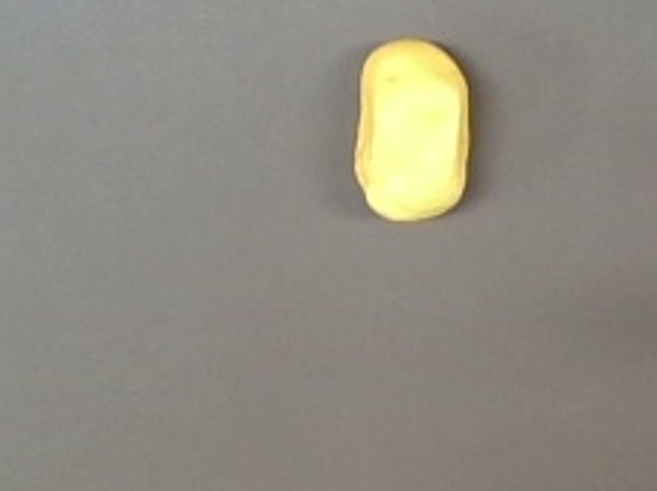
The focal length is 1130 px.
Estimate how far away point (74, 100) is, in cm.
59.4
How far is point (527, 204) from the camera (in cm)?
60.2
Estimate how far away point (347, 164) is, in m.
0.60
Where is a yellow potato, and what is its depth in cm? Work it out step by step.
Pixel: (414, 94)
Endpoints: (411, 42), (411, 219)
Size in the image = 219 - 42 = 177 px
True size ≈ 8.7 cm
Distance from the camera = focal length * true size / size in the image = 1130 * 8.7 / 177 = 55.5 cm
